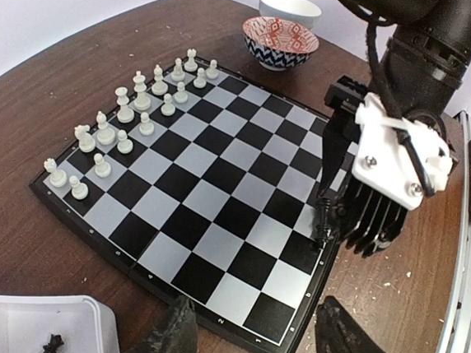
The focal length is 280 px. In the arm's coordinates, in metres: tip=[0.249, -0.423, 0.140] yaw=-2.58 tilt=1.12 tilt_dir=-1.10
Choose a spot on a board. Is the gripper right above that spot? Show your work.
Board: pixel (202, 214)
Going straight down, the gripper lands at: (228, 333)
Gap right in the image ≈ -0.026 m
Gap up in the image ≈ 0.098 m
Image right, in the arm's axes = (cos(yaw), sin(yaw)) = (cos(-2.58), sin(-2.58)) = (-0.846, -0.533)
Image up, in the arm's axes = (-sin(yaw), cos(yaw)) = (0.533, -0.846)
Move = gap right * image right + gap up * image up = -0.026 * (-0.846, -0.533) + 0.098 * (0.533, -0.846) = (0.074, -0.069) m
Goal = tip + move = (0.249, -0.423) + (0.074, -0.069) = (0.323, -0.492) m
Length of the move = sqrt(0.074^2 + (-0.069)^2) = 0.101 m
Lined up (within 0.02 m)? 0.101 >= 0.02, so no
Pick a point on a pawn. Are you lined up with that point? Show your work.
Pawn: pixel (102, 167)
Going straight down, the gripper lands at: (228, 333)
Gap right in the image ≈ -0.126 m
Gap up in the image ≈ 0.128 m
Image right, in the arm's axes = (cos(yaw), sin(yaw)) = (cos(-2.58), sin(-2.58)) = (-0.846, -0.533)
Image up, in the arm's axes = (-sin(yaw), cos(yaw)) = (0.533, -0.846)
Move = gap right * image right + gap up * image up = -0.126 * (-0.846, -0.533) + 0.128 * (0.533, -0.846) = (0.175, -0.041) m
Goal = tip + move = (0.249, -0.423) + (0.175, -0.041) = (0.424, -0.464) m
Length of the move = sqrt(0.175^2 + (-0.041)^2) = 0.180 m
Lined up (within 0.02 m)? 0.180 >= 0.02, so no
